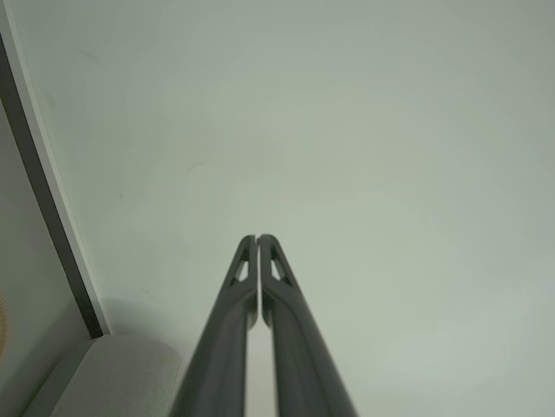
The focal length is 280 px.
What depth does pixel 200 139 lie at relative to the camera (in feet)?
1.847

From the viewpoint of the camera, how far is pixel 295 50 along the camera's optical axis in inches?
20.01

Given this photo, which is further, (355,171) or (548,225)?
(548,225)

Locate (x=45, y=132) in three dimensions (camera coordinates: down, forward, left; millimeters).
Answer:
(-156, 531, 473)

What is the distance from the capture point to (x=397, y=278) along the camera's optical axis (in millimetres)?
750

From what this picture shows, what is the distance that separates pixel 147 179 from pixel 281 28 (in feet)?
1.281

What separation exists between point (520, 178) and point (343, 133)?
402 mm

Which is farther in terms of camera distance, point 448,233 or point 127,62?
point 448,233

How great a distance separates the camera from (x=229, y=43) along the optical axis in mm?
495

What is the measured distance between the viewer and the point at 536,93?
55.9 cm

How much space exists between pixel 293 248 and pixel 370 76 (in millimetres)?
392

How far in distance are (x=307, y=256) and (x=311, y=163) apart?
23.7 cm

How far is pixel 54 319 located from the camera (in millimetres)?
634

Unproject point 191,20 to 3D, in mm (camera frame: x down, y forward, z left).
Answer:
(-320, 475, 147)

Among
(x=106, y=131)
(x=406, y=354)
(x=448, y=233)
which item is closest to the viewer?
(x=106, y=131)

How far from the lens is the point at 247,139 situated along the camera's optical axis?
0.570 meters

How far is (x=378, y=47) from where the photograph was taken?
1.691ft

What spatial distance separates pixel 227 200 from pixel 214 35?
0.314m

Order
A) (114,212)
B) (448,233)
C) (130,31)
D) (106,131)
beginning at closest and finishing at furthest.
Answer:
(130,31) < (106,131) < (114,212) < (448,233)

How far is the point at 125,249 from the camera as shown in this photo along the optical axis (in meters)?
0.666

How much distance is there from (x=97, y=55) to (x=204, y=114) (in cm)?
21.4

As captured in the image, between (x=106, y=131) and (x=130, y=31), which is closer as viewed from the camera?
(x=130, y=31)

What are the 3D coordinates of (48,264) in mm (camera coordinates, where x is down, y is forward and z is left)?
(136, 621, 555)
